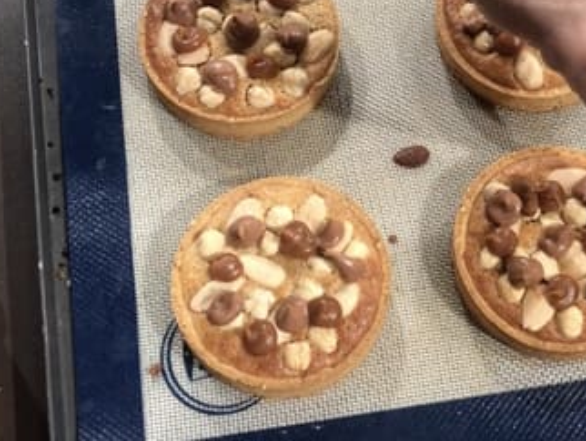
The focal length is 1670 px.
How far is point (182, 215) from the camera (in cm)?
64.5
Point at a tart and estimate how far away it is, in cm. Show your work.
Location: (281, 287)
Edges: (212, 370), (350, 199)
Span in pixels = √((350 - 212)² + (370 - 199)²) = 220 px
Actual span ≈ 8.1 cm
Depth = focal length × actual span / span in pixels = 1670 × 8.1 / 220 = 61.5 cm
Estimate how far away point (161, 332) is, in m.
0.624
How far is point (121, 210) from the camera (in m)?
0.642
